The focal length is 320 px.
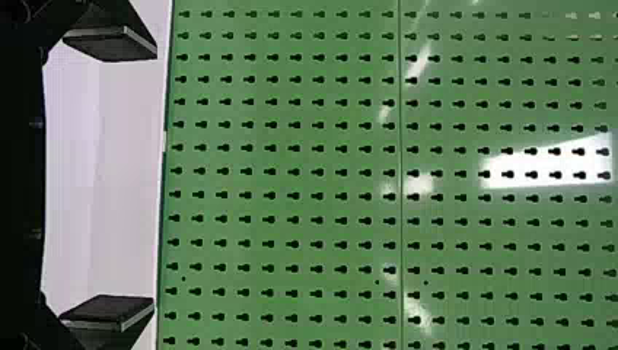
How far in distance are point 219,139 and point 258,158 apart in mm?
94

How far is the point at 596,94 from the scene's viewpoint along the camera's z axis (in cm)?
66.6

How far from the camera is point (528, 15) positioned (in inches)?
27.19

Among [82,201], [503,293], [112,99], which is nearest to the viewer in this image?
[82,201]

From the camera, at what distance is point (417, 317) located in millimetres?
642

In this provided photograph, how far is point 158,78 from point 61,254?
1.196 ft

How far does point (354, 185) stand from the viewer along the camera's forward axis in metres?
0.656

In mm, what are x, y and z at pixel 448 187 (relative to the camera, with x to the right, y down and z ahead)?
(291, 21, 653)

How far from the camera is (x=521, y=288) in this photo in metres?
0.635

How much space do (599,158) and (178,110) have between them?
89.6 cm

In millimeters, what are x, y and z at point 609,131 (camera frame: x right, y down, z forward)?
(637, -95, 659)

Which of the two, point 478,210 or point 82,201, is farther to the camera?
point 478,210

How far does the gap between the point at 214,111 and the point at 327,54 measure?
0.889ft

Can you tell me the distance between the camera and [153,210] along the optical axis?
2.007 feet

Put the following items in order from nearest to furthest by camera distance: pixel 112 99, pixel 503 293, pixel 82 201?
1. pixel 82 201
2. pixel 112 99
3. pixel 503 293

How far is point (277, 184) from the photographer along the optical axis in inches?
25.90

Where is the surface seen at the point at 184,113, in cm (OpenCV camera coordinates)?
(-26.5, -13.7, 67.2)

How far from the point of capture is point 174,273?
0.646 metres

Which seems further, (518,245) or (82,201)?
(518,245)

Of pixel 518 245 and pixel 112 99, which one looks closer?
pixel 112 99

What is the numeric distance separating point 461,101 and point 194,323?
2.377 ft

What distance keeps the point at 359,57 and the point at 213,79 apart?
319 millimetres

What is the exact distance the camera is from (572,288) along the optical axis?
0.634 metres
